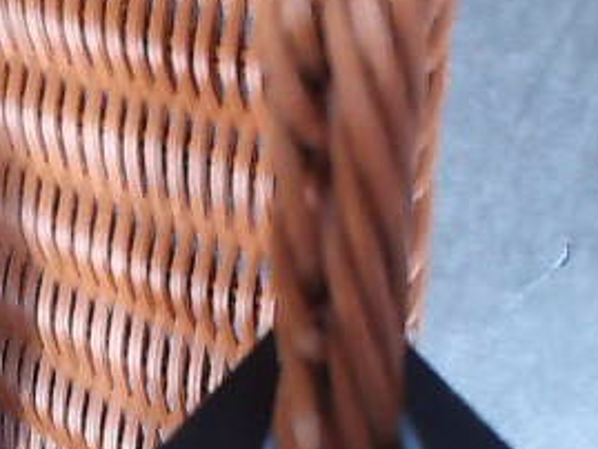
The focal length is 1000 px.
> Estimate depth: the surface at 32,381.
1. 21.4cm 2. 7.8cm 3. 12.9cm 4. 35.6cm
1. 21.4cm
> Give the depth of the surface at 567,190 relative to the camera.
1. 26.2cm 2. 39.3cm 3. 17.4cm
1. 26.2cm
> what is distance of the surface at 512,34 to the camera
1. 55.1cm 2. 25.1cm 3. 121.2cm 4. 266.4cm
2. 25.1cm
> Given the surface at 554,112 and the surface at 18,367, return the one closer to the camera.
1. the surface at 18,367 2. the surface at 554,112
1. the surface at 18,367
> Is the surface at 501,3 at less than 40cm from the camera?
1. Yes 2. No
1. Yes
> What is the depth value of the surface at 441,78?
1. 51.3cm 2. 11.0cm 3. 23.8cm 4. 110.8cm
3. 23.8cm
